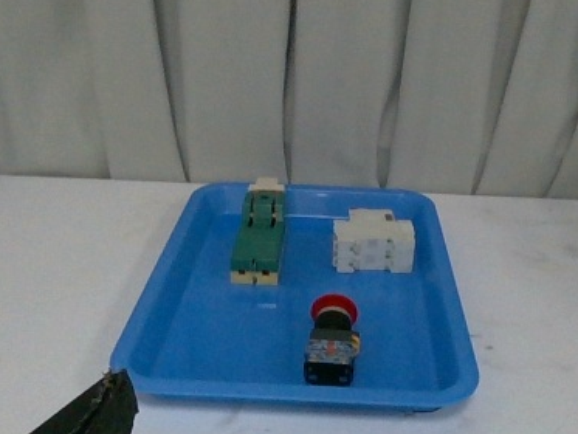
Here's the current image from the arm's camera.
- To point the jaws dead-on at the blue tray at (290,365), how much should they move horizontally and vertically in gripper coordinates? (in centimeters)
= left: 3, down: 25
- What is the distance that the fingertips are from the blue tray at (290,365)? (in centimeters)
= 39
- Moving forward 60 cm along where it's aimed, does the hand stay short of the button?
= Nope
